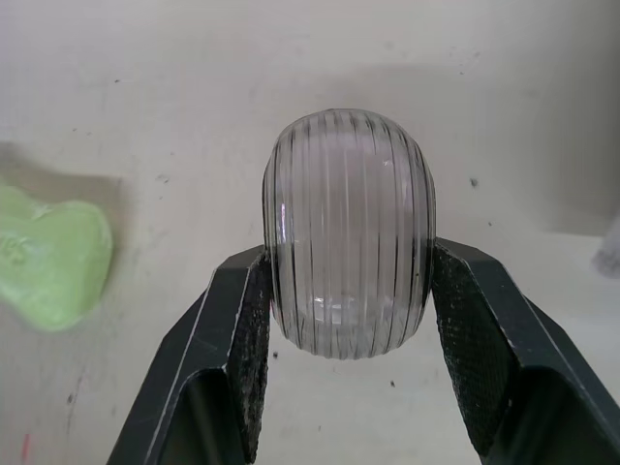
If you measured from the camera, would pixel (269, 307) or pixel (103, 285) be closer?
Of pixel (269, 307) and pixel (103, 285), the lower depth value goes to pixel (269, 307).

Is it the case that pixel (48, 410) lies farther from the camera than pixel (383, 197)?
Yes

Give an estimate of the distance between the lid at pixel (349, 233) and pixel (383, 197).
From the lid at pixel (349, 233) to pixel (383, 197) it is 0.5 in.

